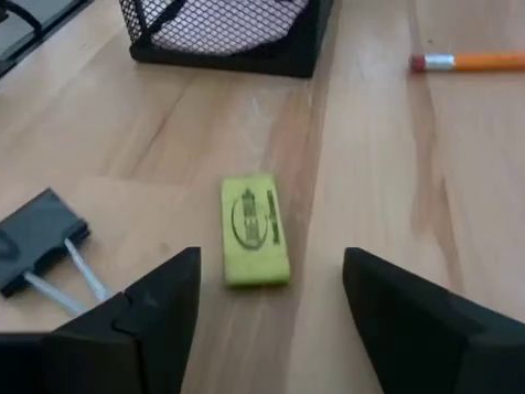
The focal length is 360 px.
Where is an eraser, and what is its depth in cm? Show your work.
Position in the image: (256, 263)
Edge pixels: (223, 231), (282, 228)
Apparent span = sqrt((282 - 223)^2 + (231 - 228)^2) = 59 px
True span: about 2.0 cm
Distance from the camera = focal length * true span / apparent span = 360 * 2.0 / 59 = 12.2 cm
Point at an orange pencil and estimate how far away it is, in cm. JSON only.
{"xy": [482, 61], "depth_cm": 17.7}
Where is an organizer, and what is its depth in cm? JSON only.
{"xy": [259, 36], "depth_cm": 17.8}
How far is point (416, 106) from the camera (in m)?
0.164
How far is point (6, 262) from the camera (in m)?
0.112
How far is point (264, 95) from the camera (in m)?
0.178
